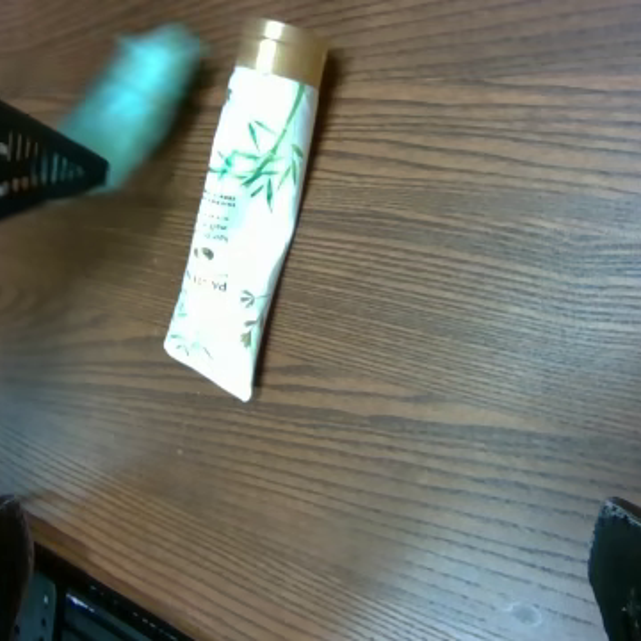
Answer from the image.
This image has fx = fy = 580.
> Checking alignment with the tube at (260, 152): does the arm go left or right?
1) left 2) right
1
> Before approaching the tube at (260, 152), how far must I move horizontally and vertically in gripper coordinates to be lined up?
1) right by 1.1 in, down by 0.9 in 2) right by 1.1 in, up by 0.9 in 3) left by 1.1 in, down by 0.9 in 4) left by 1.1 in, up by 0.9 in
4
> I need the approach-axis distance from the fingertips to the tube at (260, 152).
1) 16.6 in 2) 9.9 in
2
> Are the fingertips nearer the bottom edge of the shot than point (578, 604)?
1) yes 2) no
2
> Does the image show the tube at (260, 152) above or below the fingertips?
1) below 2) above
2
